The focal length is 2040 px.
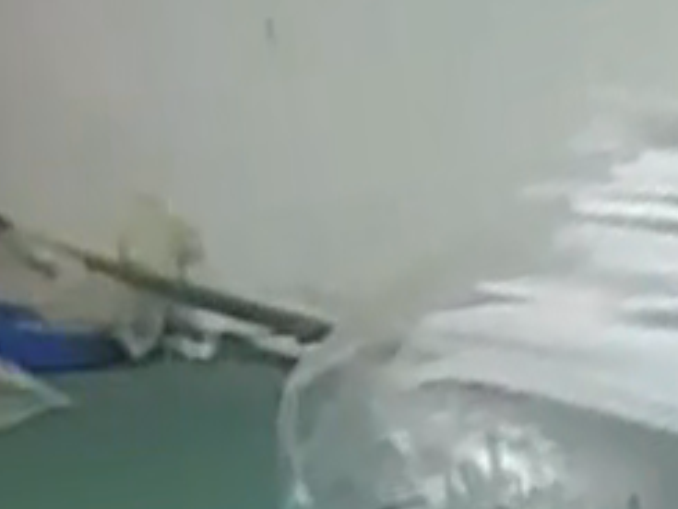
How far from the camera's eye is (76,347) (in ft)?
7.57

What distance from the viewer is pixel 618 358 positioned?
1398 millimetres

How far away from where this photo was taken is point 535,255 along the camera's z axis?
1.49 m

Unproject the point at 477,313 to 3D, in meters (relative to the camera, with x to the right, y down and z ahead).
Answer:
(0.103, 0.045, 1.527)

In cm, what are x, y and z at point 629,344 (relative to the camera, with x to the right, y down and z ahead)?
(19.8, 6.1, 138.2)

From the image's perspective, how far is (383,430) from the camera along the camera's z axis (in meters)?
1.55

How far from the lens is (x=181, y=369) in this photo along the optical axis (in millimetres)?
2260

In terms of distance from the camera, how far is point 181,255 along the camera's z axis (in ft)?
8.20

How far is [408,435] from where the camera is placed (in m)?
1.52

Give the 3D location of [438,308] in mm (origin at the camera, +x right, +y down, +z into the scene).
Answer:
(76, 41, 1570)

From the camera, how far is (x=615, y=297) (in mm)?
1406

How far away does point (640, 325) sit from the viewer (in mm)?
1375
